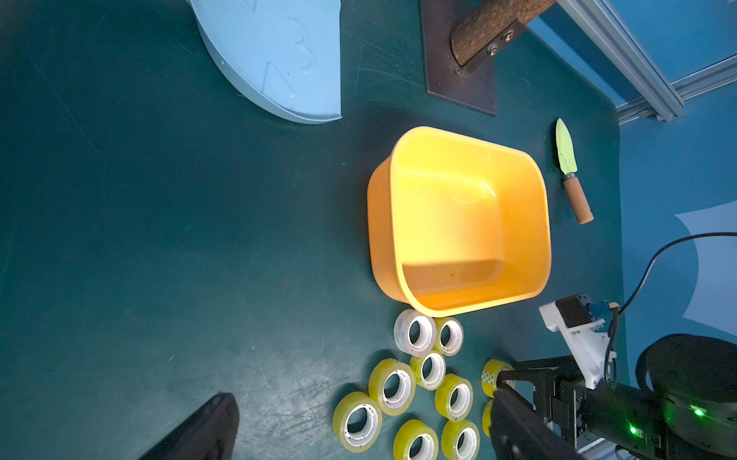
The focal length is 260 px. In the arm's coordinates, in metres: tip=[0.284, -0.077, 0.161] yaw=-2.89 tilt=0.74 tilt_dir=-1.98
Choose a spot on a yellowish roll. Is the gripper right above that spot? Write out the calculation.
Yellowish roll: pixel (454, 411)
Spot straight below the gripper: (281, 322)
Gap right in the picture ≈ 0.196 m
Gap up in the picture ≈ -0.110 m
Picture right, in the arm's axes = (cos(yaw), sin(yaw)) = (cos(-2.89), sin(-2.89)) = (-0.969, -0.249)
Picture up, in the arm's axes = (-sin(yaw), cos(yaw)) = (0.249, -0.969)
Move = gap right × picture right + gap up × picture up = 0.196 × (-0.969, -0.249) + (-0.110) × (0.249, -0.969) = (-0.217, 0.058) m
Target = tip + move = (0.284, -0.077) + (-0.217, 0.058) = (0.067, -0.019) m
Length of the move = √((-0.217)² + 0.058²) = 0.225 m
Lined up (within 0.02 m)? 0.225 ≥ 0.02, so no
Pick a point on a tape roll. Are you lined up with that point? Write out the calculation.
Tape roll: pixel (357, 441)
Spot straight below the gripper: (281, 322)
Gap right in the picture ≈ 0.067 m
Gap up in the picture ≈ -0.104 m
Picture right, in the arm's axes = (cos(yaw), sin(yaw)) = (cos(-2.89), sin(-2.89)) = (-0.969, -0.249)
Picture up, in the arm's axes = (-sin(yaw), cos(yaw)) = (0.249, -0.969)
Move = gap right × picture right + gap up × picture up = 0.067 × (-0.969, -0.249) + (-0.104) × (0.249, -0.969) = (-0.091, 0.084) m
Target = tip + move = (0.284, -0.077) + (-0.091, 0.084) = (0.193, 0.007) m
Length of the move = √((-0.091)² + 0.084²) = 0.124 m
Lined up (within 0.02 m)? 0.124 ≥ 0.02, so no
